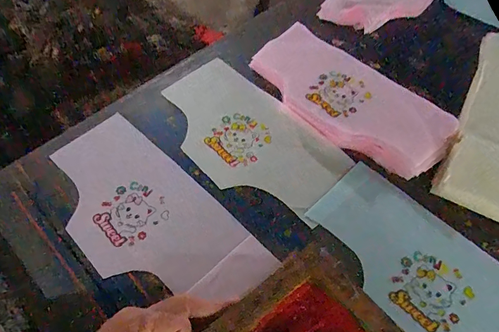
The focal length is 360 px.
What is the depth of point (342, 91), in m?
0.50
